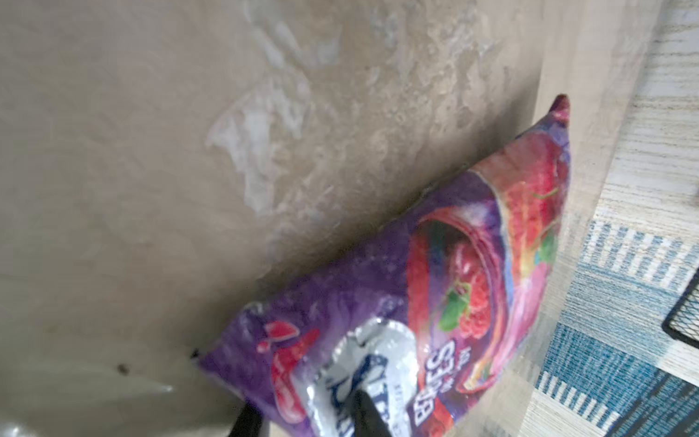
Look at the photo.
1. Camera-wise, pixel (x=246, y=265) or pixel (x=472, y=259), which is closer?
Pixel (x=246, y=265)
2. How much distance separates the camera from pixel (x=291, y=107)?
About 0.068 m
3. How distant is pixel (x=384, y=348) from pixel (x=261, y=263)?
About 0.037 m
